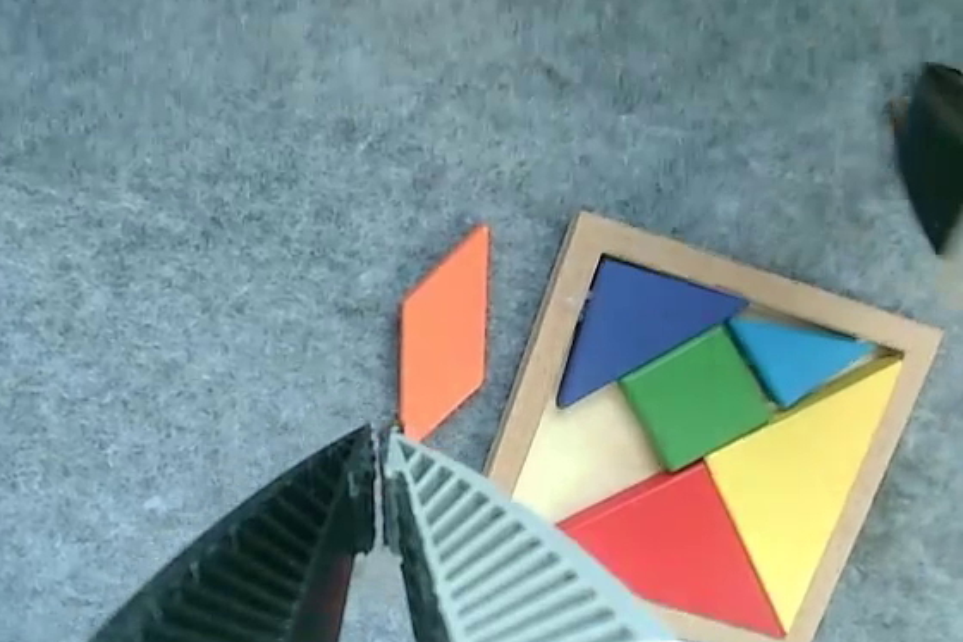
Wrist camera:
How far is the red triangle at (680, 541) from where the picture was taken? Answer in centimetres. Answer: 24.8 centimetres.
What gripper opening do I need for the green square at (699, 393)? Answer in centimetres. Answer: 3.6 centimetres.
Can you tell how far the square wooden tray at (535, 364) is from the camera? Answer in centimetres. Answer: 23.9 centimetres.
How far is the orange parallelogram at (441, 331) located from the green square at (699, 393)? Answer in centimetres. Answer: 8.2 centimetres.
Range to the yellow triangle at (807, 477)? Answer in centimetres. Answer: 24.6 centimetres.
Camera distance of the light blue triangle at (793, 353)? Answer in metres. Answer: 0.240 metres.
